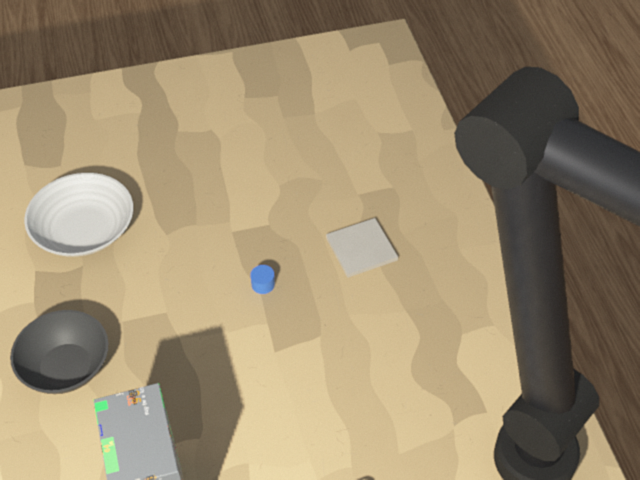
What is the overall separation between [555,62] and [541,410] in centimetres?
167.9

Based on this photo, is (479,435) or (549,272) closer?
(549,272)

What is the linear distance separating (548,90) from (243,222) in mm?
624

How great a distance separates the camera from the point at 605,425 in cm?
187.6

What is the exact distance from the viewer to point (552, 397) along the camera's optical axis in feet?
3.18

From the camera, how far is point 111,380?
1.18 meters

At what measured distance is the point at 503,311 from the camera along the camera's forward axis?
1234 mm

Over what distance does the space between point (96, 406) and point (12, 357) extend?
22.9 cm

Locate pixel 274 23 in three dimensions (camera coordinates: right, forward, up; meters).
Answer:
(-0.119, 2.610, 0.564)

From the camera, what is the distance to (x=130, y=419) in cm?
96.6

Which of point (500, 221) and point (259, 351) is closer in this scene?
point (500, 221)

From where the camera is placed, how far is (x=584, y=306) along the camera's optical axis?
2.04 meters

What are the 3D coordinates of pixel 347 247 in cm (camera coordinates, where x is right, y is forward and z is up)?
(3.5, 129.0, -1.0)

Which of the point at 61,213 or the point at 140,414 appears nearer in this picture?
the point at 140,414

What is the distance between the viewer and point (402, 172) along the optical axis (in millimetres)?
1380

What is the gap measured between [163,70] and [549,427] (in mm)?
833

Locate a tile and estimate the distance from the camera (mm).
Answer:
(361, 247), 1290 mm

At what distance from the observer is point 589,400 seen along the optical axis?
1007 millimetres
